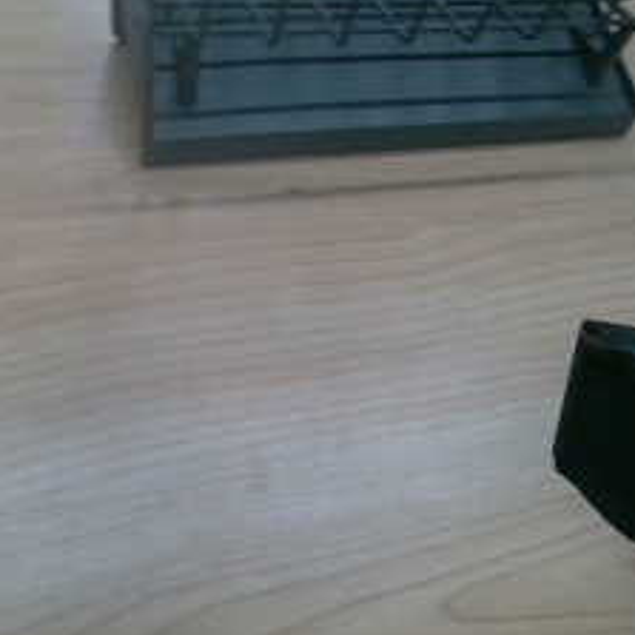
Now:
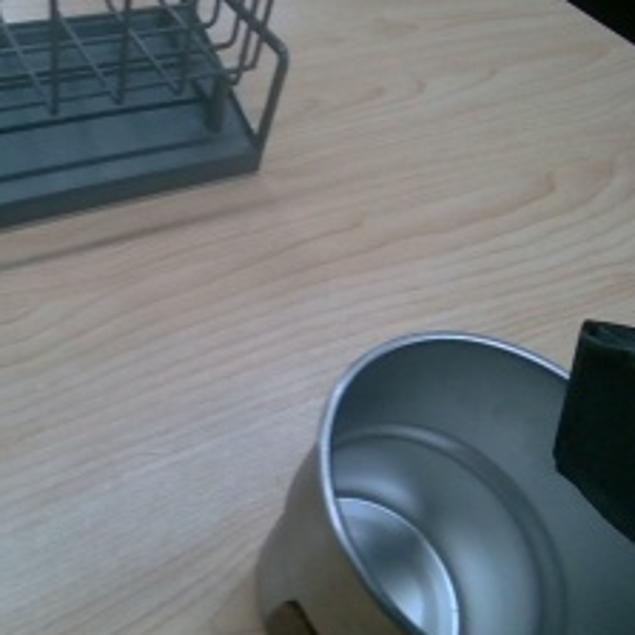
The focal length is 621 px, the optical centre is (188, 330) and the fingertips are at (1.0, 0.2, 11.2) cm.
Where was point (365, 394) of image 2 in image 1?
out of view
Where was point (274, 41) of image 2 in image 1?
out of view
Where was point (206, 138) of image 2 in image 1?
[582, 93]
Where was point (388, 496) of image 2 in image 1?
out of view
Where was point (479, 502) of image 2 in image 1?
out of view
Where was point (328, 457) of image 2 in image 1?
out of view
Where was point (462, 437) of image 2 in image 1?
out of view
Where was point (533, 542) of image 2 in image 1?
out of view
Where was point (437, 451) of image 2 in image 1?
out of view
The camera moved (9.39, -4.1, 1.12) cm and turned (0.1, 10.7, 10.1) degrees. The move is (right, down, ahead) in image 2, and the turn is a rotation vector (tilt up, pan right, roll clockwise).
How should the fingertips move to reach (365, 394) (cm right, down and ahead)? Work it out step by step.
Match in image 1: out of view, so can't triangulate
Estimated depth ≈ 15.3 cm
Right of the camera = (x − centre x) × depth / focal length = (365 − 188) × 15.3 / 621 = 4.4 cm
Down from the camera = (y − centre y) × depth / focal length = (394 − 330) × 15.3 / 621 = 1.6 cm
Offset = (right, down, depth) − fingertips = (4.4, 1.6, 15.3) − (1.0, 0.2, 11.2) = (3.4, 1.4, 4.1) cm
Would the fingertips close on that exact spot? no
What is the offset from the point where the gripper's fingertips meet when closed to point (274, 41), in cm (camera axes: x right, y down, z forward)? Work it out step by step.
Match in image 1: out of view, so can't triangulate
Estimated depth ≈ 26.9 cm
Right of the camera ≈ 3.8 cm
Down from the camera ≈ -12.7 cm
Offset = (right, down, depth) − fingertips = (3.8, -12.7, 26.9) − (1.0, 0.2, 11.2) = (2.8, -12.9, 15.7) cm
Would the fingertips close on that exact spot? no
